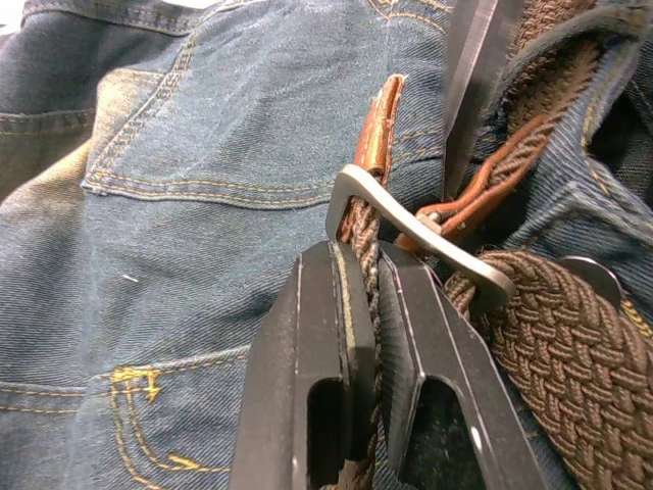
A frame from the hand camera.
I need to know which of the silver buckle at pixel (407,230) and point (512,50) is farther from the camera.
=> point (512,50)
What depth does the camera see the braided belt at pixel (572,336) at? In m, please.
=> 0.082
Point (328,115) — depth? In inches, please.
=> 6.4
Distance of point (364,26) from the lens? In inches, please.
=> 7.1
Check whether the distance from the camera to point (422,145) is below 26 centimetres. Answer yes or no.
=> yes
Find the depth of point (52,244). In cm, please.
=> 16.4
